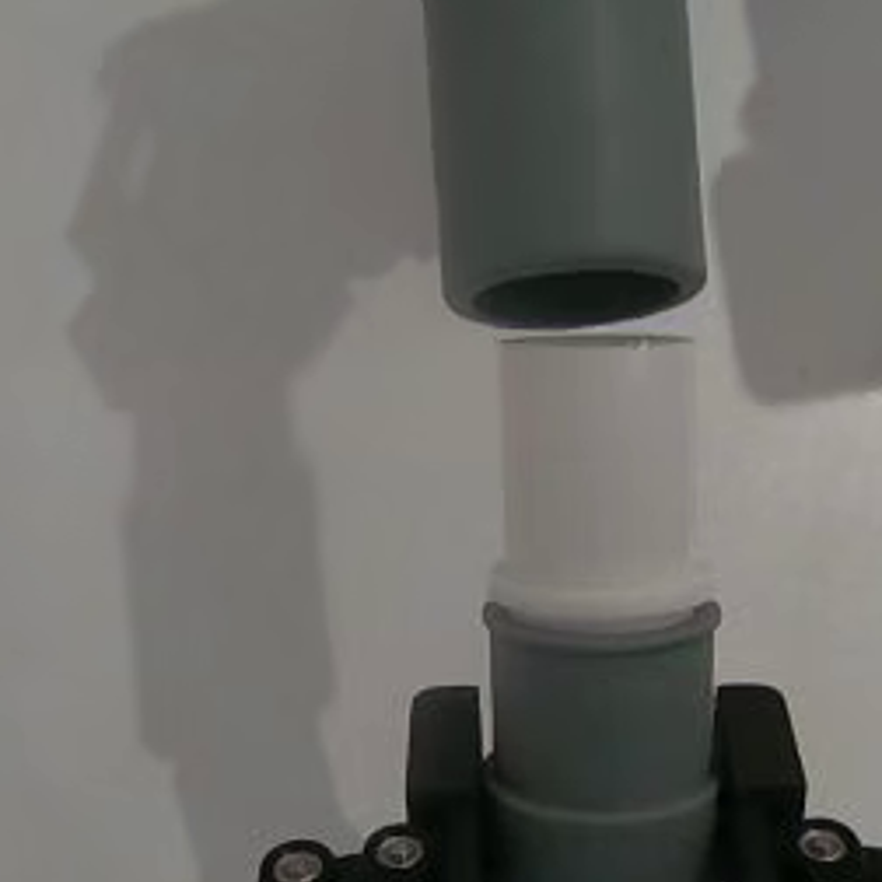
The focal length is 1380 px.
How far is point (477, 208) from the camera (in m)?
0.156
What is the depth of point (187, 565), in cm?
23.0
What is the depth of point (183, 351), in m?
0.240
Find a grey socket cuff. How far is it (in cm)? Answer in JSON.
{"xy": [558, 110], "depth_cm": 15.2}
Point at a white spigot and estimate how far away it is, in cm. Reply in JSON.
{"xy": [593, 463], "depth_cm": 15.6}
